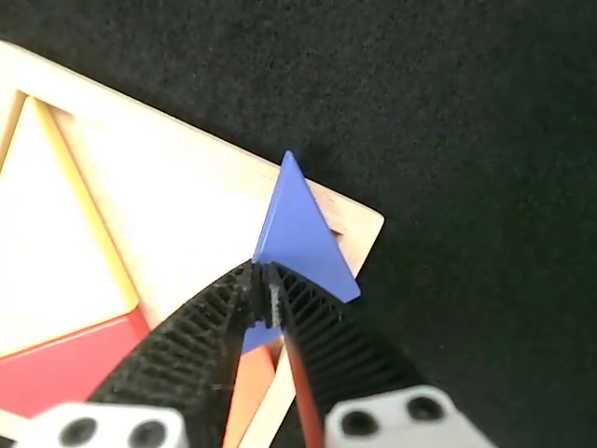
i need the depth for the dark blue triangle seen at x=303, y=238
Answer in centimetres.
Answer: 12.9
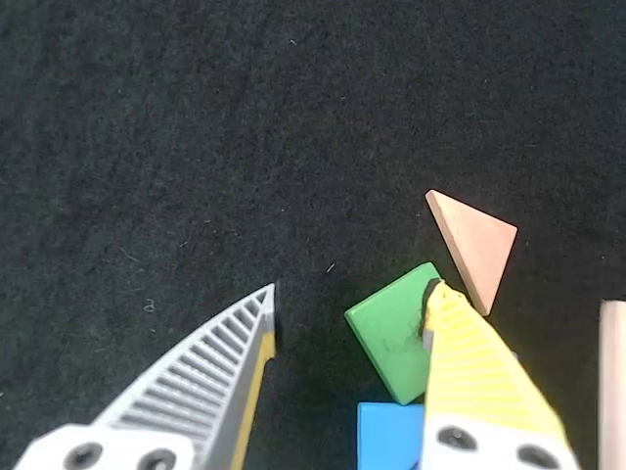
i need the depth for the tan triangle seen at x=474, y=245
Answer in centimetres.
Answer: 16.4
